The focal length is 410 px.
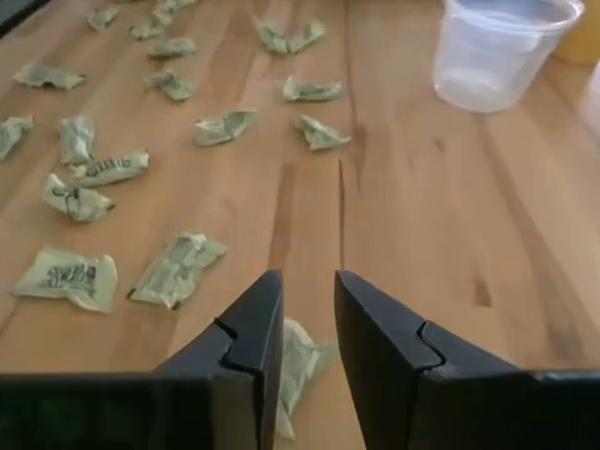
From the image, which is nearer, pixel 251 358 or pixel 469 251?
pixel 251 358

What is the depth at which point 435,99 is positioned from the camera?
0.391 meters

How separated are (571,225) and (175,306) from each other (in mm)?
268

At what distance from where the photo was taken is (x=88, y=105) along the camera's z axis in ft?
1.122

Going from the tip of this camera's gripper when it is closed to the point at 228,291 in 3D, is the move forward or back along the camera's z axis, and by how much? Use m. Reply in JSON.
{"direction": "forward", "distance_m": 0.120}

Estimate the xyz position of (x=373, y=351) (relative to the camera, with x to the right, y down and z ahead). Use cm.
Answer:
(1.4, 2.5, 8.1)

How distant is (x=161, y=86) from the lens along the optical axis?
36.5 cm

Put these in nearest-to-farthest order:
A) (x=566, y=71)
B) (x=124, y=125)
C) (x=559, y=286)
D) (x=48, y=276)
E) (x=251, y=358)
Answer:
(x=251, y=358) < (x=48, y=276) < (x=559, y=286) < (x=124, y=125) < (x=566, y=71)

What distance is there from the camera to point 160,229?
10.09 inches

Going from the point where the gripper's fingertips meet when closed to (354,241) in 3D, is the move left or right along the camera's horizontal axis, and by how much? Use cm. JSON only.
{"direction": "right", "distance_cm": 3.0}

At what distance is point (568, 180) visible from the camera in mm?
323

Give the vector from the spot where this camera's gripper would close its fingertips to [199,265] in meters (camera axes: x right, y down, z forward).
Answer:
(-0.064, 0.006, 0.130)

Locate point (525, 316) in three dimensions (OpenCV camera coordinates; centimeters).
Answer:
(12.7, 5.2, 23.5)

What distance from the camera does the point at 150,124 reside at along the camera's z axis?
0.330 meters

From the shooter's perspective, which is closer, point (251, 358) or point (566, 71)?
point (251, 358)

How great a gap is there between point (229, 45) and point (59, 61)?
0.566 ft

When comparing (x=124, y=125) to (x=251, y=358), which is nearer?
(x=251, y=358)

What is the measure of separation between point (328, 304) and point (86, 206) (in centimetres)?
16.1

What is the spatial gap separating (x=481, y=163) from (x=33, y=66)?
415mm

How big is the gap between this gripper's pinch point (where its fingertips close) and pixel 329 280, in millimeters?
133

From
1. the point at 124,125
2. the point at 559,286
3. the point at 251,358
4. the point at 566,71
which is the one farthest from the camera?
the point at 566,71

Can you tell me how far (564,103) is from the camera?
1.327ft

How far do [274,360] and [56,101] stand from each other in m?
0.362

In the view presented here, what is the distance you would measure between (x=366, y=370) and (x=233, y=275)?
0.530 ft

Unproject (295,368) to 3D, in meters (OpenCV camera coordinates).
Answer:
(-0.002, 0.071, 0.203)

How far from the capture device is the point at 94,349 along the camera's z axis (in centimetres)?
20.0

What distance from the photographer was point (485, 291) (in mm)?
244
